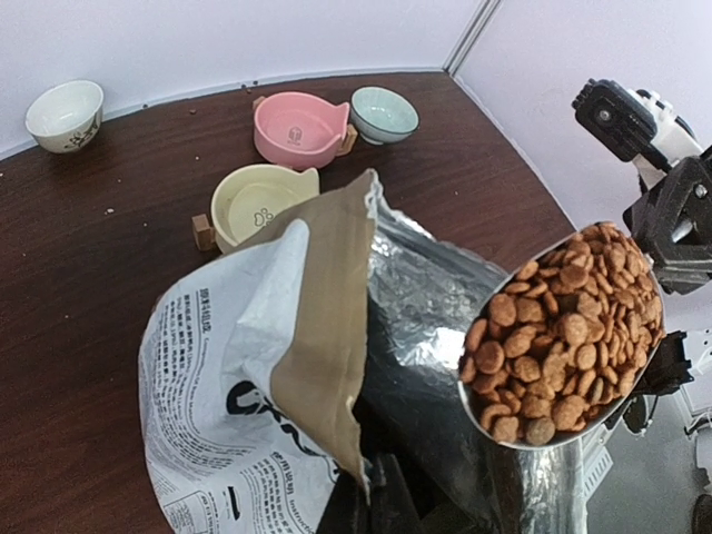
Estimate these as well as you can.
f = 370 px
Q1. If you measured straight from the green bowl at x=384, y=111 to the spot at pixel x=544, y=164 with a ruler, what would you get (m)?
A1. The distance is about 0.404 metres.

Q2. If you measured straight from the spot at pixel x=49, y=354 to the spot at pixel x=535, y=401 with a ruler, what would you get (m)?
A2. The distance is about 0.434 metres.

Q3. If you measured straight from the spot at pixel x=460, y=152 to the spot at pixel x=502, y=404 with a ruler, what would you get (m)?
A3. The distance is about 0.625 metres.

Q4. If you measured straight from the spot at pixel x=628, y=258 to the spot at pixel x=393, y=148 with a ruler, what would you get (m)?
A4. The distance is about 0.522 metres.

Q5. Can you see whether the spot at pixel x=502, y=404 or the green bowl at x=384, y=111 is farther from the camera?
A5. Farther: the green bowl at x=384, y=111

